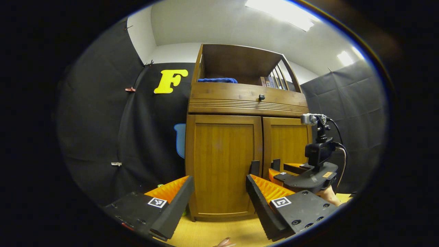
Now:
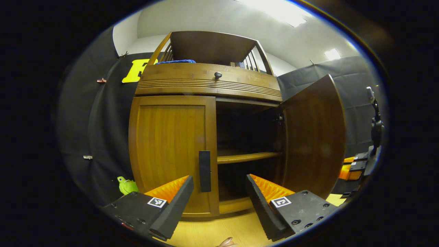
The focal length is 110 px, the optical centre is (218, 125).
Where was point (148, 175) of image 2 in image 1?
[202, 184]
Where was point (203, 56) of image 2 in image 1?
[234, 70]
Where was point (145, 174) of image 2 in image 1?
[199, 182]
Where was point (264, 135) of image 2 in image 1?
hidden
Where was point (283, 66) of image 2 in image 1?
[303, 73]
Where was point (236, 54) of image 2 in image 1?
[264, 67]
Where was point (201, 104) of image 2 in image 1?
[250, 123]
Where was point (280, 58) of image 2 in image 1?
[299, 64]
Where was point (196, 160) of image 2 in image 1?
[246, 169]
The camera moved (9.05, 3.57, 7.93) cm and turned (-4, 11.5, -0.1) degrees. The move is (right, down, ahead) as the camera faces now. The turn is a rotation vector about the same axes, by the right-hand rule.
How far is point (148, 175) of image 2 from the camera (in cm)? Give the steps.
In image 1: (202, 184)
Lens distortion: too large to triangulate
Estimated depth ≈ 25.9 cm
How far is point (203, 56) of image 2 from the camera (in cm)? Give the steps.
In image 1: (234, 70)
Lens distortion: too large to triangulate
Estimated depth ≈ 72.0 cm
